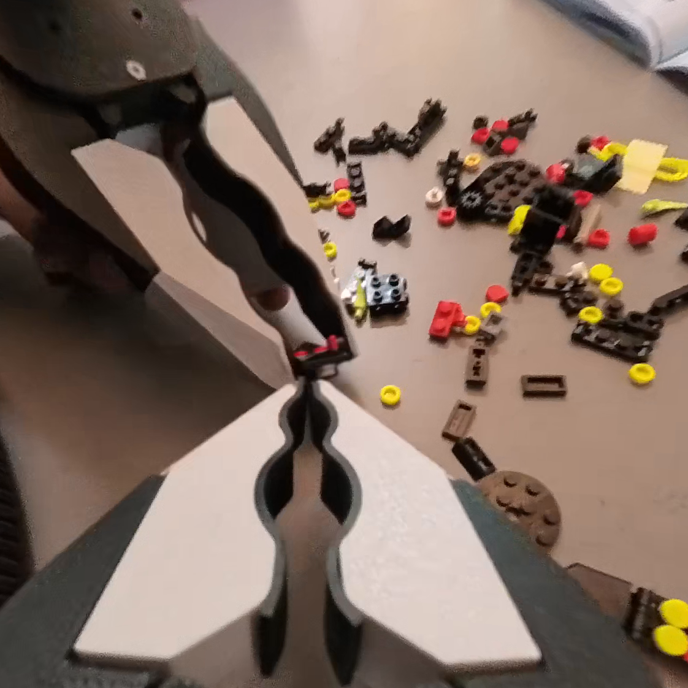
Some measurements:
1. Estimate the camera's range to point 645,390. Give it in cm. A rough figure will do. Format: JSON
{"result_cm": 20}
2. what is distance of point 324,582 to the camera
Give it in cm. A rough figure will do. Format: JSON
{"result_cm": 16}
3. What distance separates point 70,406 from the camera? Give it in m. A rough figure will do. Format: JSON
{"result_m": 0.21}
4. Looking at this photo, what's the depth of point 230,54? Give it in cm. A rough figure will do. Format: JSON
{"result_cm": 36}
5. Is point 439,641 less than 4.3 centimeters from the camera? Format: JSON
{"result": false}
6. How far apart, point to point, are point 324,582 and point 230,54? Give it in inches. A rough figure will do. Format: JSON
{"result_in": 13}
